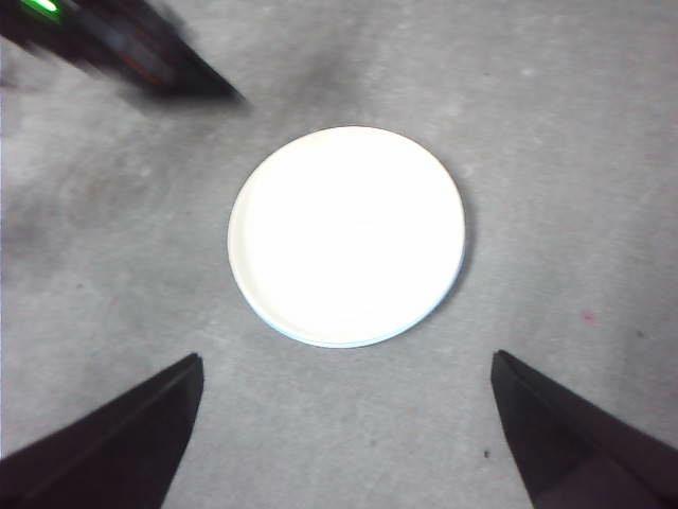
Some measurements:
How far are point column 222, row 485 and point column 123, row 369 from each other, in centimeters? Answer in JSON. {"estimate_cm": 13.5}
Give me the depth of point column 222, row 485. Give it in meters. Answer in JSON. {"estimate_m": 0.362}
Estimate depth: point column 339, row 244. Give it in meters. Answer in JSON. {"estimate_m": 0.439}
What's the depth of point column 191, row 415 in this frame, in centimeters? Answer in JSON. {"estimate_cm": 11.4}
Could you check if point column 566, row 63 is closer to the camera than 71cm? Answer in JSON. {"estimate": true}
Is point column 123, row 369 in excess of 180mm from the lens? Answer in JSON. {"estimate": true}
